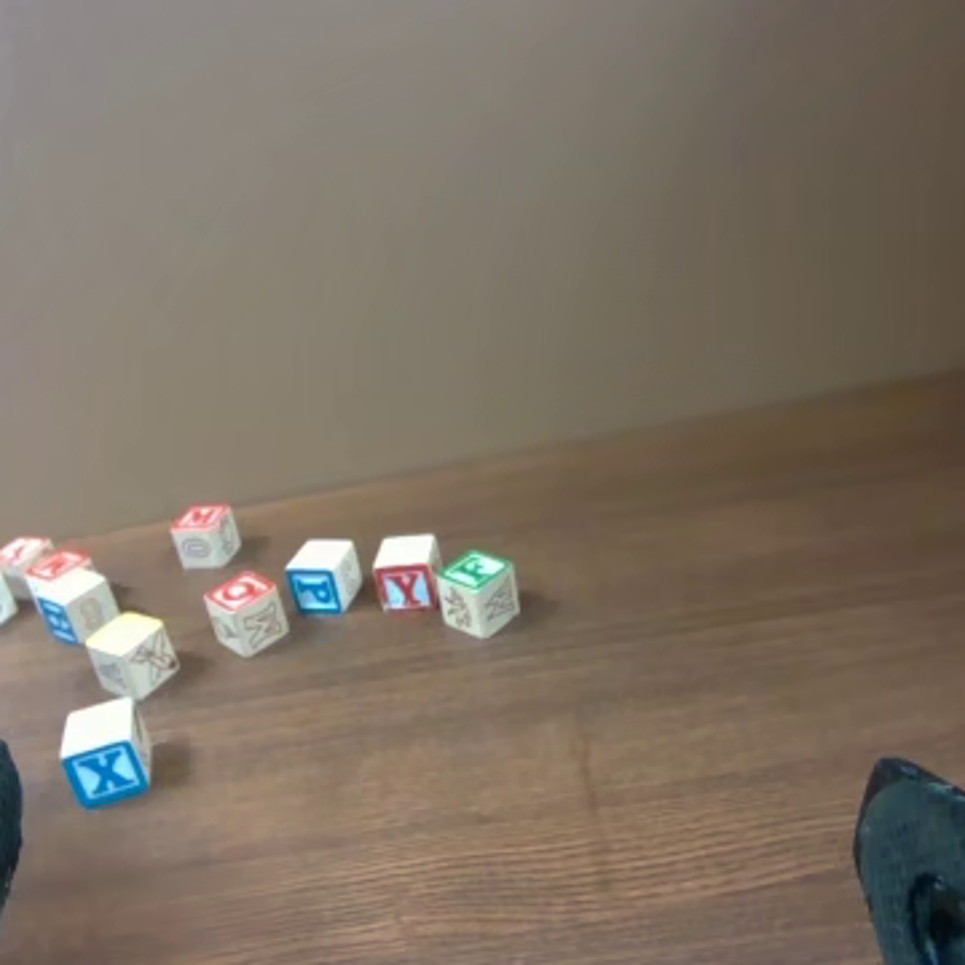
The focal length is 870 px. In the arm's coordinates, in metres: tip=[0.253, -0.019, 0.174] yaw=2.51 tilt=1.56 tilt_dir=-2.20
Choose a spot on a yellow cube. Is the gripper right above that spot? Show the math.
Yellow cube: at (130, 652)
Where the gripper would land: below the image
Gap right in the image ≈ -0.184 m
Gap up in the image ≈ 0.280 m
Image right, in the arm's axes = (cos(yaw), sin(yaw)) = (cos(2.51), sin(2.51)) = (-0.807, 0.590)
Image up, in the arm's axes = (-sin(yaw), cos(yaw)) = (-0.590, -0.807)
Move = gap right × image right + gap up × image up = -0.184 × (-0.807, 0.590) + 0.280 × (-0.590, -0.807) = (-0.017, -0.335) m
Goal = tip + move = (0.253, -0.019) + (-0.017, -0.335) = (0.236, -0.354) m
Distance to move = √((-0.017)² + (-0.335)²) = 0.335 m
Lined up (within 0.02 m)? 0.335 ≥ 0.02, so no
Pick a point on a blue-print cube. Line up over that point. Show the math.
Blue-print cube: at (105, 757)
Where the gripper would land: below the image
Gap right in the image ≈ -0.171 m
Gap up in the image ≈ 0.208 m
Image right, in the arm's axes = (cos(yaw), sin(yaw)) = (cos(2.51), sin(2.51)) = (-0.807, 0.590)
Image up, in the arm's axes = (-sin(yaw), cos(yaw)) = (-0.590, -0.807)
Move = gap right × image right + gap up × image up = -0.171 × (-0.807, 0.590) + 0.208 × (-0.590, -0.807) = (0.015, -0.269) m
Goal = tip + move = (0.253, -0.019) + (0.015, -0.269) = (0.268, -0.288) m
Distance to move = √(0.015² + (-0.269)²) = 0.269 m
Lined up to begin with (within 0.02 m)? 0.269 ≥ 0.02, so no
